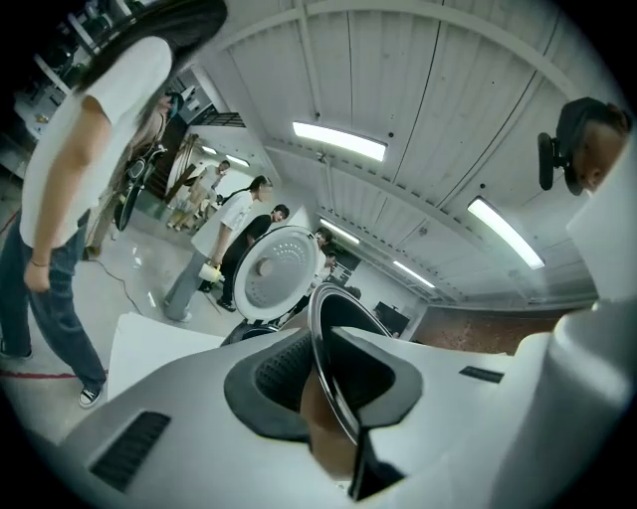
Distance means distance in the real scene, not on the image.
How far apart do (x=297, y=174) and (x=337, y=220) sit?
1.577 m

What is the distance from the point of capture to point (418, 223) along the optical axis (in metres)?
2.304

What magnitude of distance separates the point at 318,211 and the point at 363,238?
4.758 ft

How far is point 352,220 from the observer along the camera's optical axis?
12.242ft

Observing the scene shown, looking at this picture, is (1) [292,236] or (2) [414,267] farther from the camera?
(2) [414,267]

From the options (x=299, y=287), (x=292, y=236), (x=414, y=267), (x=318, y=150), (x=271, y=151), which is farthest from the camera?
(x=414, y=267)

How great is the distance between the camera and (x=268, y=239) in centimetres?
28.3

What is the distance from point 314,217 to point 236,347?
4.293 metres

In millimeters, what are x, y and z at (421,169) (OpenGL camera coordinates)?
(1223, 1017, -1462)

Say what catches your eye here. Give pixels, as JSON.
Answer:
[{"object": "ribbed white ceiling", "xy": [429, 88]}]

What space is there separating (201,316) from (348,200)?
3.205 m

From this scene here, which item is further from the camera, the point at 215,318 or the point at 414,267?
the point at 414,267

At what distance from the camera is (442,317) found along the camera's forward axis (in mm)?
3476

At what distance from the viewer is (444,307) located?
364.9cm

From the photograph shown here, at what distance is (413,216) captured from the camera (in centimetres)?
225.1

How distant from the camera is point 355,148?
1.359m

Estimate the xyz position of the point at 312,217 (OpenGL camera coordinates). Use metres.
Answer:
(-0.210, 1.031, -4.129)

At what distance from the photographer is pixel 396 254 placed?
359.4 cm
